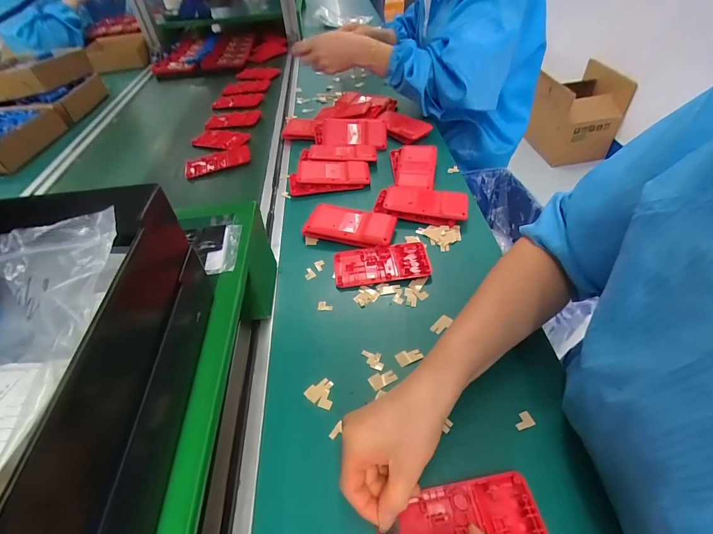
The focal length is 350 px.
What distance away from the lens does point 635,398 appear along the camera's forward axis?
8.58 inches

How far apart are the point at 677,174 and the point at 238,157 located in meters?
0.64

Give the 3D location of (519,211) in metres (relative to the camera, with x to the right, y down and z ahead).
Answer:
(0.378, -0.129, 0.823)

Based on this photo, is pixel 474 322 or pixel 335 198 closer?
pixel 474 322

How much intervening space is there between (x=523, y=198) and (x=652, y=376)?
2.174 ft

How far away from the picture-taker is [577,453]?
0.30 meters

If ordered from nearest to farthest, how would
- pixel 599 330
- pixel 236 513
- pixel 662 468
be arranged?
pixel 662 468 → pixel 599 330 → pixel 236 513

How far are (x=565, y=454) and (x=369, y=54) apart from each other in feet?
2.38

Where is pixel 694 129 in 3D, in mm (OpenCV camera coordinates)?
(207, -84, 217)

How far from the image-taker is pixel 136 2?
3.547ft

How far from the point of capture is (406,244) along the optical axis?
47.9 centimetres

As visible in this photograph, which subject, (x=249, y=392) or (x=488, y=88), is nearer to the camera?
(x=249, y=392)

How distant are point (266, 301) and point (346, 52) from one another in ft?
1.89

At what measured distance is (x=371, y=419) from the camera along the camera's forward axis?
26.6cm

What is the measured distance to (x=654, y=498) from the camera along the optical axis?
0.668ft

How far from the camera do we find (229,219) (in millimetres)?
380

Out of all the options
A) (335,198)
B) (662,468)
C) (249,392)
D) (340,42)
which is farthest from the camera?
(340,42)

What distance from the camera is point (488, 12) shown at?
2.228 feet

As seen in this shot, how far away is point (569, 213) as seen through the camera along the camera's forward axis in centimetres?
31.5

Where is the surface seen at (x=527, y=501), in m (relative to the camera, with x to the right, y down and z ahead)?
(0.132, 0.181, 0.273)

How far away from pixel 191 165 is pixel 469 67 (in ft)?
1.88

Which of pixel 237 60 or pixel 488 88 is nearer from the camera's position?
pixel 488 88

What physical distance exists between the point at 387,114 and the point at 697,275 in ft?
1.96
